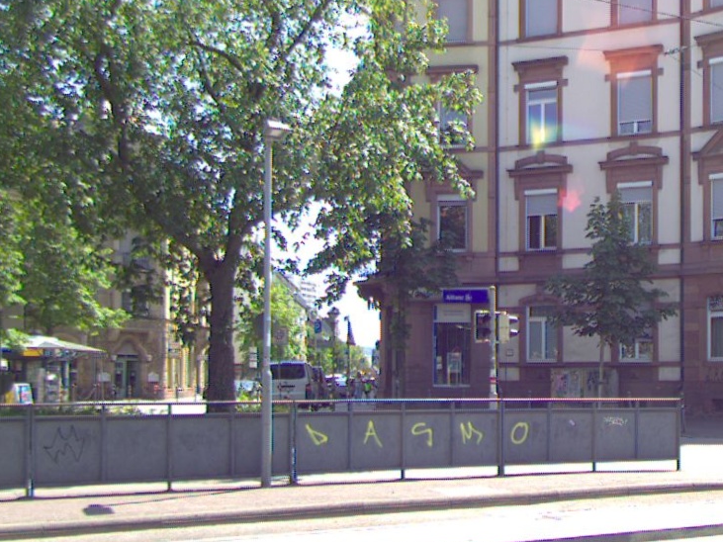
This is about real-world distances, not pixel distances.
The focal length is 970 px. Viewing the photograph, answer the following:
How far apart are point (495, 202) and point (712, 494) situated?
78.8 feet

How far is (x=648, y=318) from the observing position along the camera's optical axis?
31226mm

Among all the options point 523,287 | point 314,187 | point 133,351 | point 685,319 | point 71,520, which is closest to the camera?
point 71,520

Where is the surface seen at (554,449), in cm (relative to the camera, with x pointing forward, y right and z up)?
(1311, 265, -236)

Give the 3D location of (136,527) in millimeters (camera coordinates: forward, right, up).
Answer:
(9158, -2012, -2259)

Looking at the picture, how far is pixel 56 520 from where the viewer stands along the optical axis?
913 centimetres

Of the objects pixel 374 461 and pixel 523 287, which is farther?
pixel 523 287

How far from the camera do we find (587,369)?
31604mm

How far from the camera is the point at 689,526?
28.2ft

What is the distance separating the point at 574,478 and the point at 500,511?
1.87 meters

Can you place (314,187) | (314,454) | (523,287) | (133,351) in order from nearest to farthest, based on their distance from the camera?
(314,454) < (314,187) < (523,287) < (133,351)

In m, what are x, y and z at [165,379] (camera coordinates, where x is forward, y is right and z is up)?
(71.78, -13.56, -7.51)

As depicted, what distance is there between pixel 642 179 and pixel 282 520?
82.3 feet

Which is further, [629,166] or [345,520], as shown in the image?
[629,166]

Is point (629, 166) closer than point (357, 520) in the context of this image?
No

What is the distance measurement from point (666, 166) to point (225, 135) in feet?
52.0

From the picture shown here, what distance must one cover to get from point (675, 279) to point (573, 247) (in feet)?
12.2

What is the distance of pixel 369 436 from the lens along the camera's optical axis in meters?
12.3

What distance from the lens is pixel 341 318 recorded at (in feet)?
98.8

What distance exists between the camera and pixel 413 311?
34.7 metres

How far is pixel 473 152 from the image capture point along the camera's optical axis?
3470 cm

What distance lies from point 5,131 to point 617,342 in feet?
65.4

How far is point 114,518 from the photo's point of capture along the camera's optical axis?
931 cm
